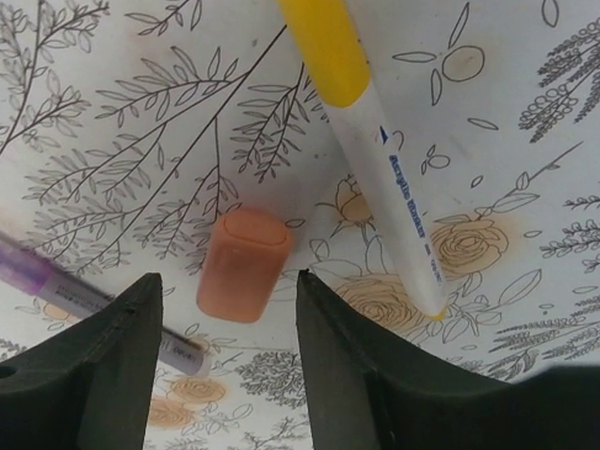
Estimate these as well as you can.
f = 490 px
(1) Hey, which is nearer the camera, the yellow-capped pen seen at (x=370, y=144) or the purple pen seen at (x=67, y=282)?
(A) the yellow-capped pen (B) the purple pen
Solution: A
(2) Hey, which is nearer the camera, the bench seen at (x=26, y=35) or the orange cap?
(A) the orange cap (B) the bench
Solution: B
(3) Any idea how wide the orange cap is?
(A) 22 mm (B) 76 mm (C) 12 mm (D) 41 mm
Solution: A
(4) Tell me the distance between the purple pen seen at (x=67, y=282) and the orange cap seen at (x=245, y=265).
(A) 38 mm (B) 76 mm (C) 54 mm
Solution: B
